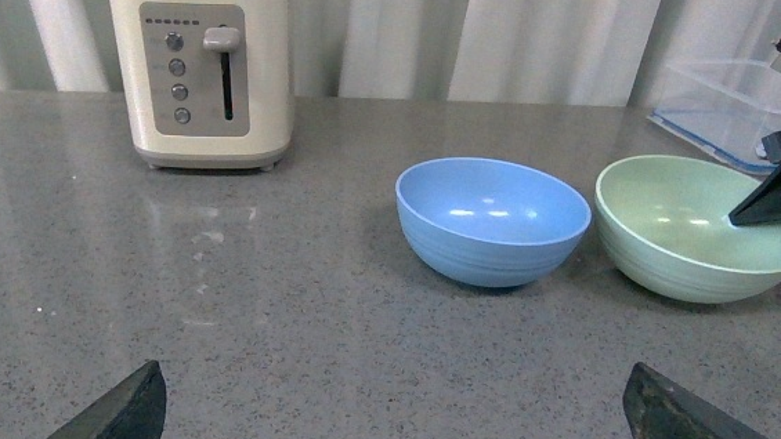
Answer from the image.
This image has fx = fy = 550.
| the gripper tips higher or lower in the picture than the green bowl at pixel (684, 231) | lower |
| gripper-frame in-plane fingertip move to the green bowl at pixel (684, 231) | 270 millimetres right, 126 millimetres down |
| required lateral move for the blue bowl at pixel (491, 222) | right |
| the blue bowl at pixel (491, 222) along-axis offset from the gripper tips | 319 millimetres |
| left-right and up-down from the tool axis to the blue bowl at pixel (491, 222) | 114 millimetres right, 120 millimetres down |
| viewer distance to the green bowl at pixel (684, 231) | 439 millimetres |
